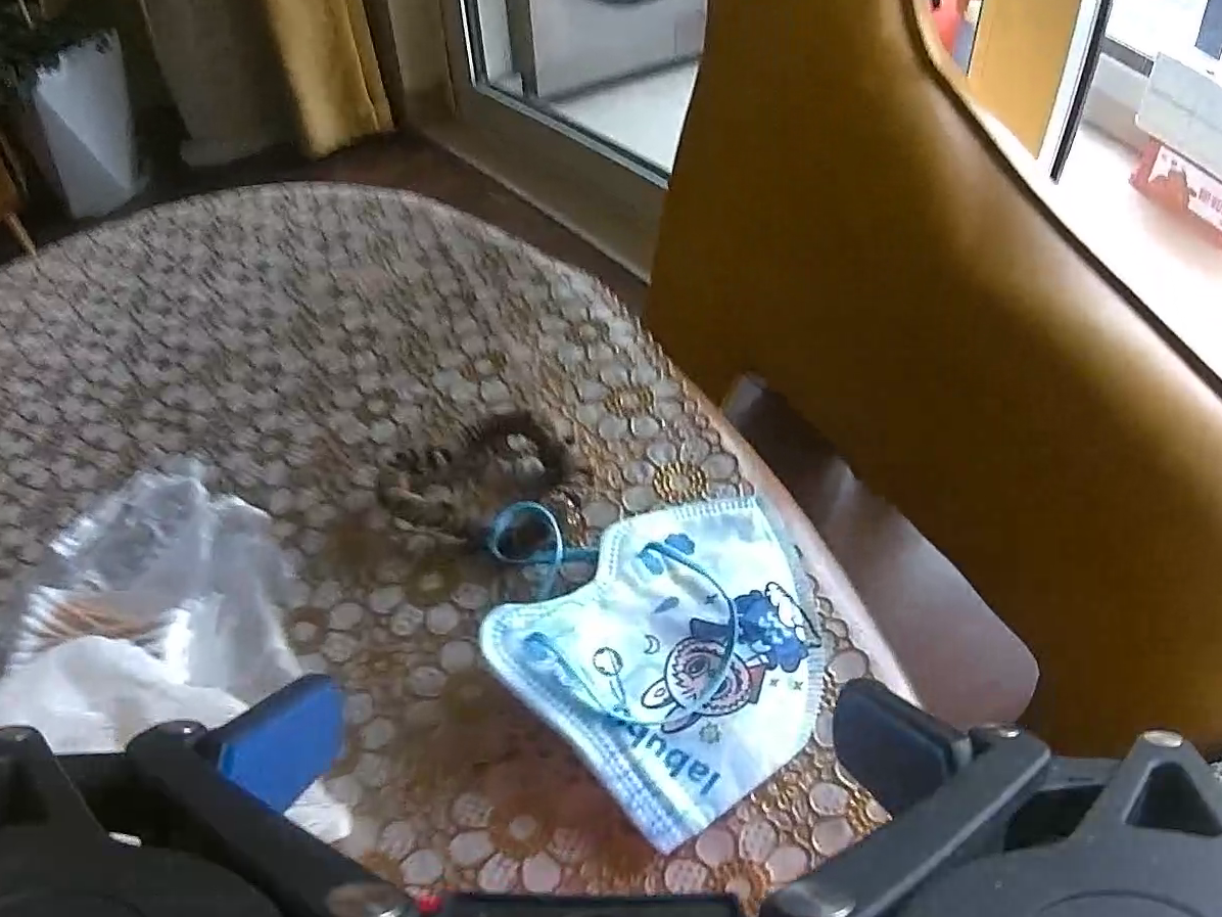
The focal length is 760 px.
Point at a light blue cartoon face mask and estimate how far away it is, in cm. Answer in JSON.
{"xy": [661, 658], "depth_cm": 22.3}
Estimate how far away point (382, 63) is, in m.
1.280
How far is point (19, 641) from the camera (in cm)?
20.9
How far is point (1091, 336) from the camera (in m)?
0.370
